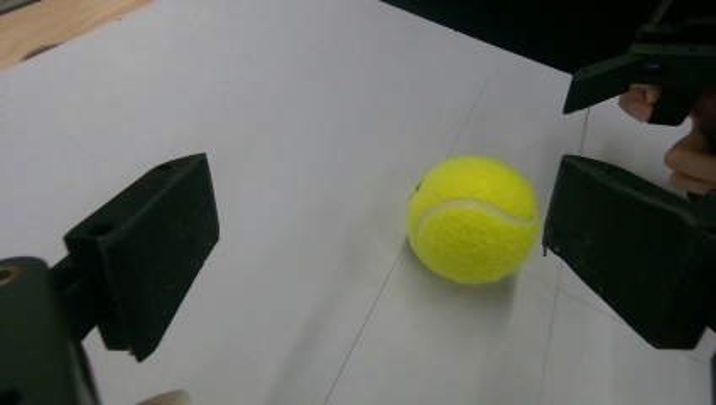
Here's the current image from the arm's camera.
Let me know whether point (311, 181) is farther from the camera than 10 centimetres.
yep
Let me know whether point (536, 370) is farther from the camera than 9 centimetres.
yep
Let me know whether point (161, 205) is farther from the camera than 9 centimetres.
nope
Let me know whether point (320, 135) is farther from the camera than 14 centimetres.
yep
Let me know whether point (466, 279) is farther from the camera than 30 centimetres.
nope
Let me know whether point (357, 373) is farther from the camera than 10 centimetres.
yep
